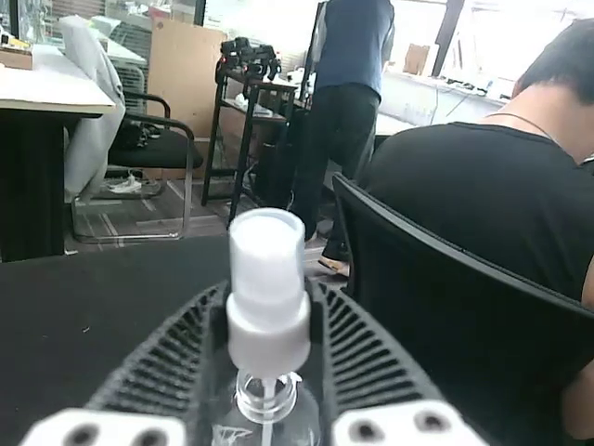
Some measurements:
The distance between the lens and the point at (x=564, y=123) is 0.65 m.
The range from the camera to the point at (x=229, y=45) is 2.21 m.
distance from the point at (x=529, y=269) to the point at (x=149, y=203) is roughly 2.07 m
